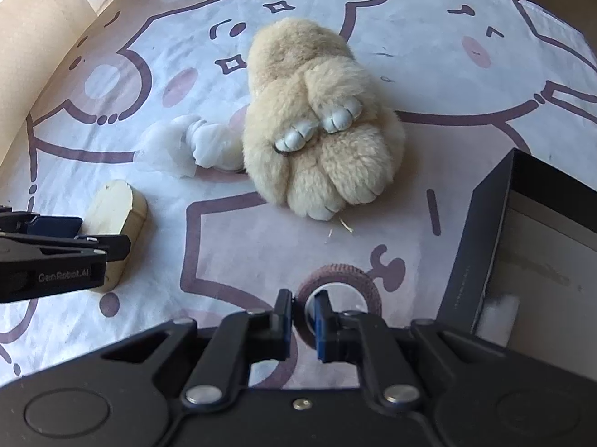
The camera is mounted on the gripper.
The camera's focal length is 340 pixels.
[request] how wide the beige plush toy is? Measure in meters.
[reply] 0.099 meters
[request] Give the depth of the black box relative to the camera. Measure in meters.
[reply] 0.224 meters
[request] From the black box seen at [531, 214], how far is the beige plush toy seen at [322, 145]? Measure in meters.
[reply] 0.174 meters
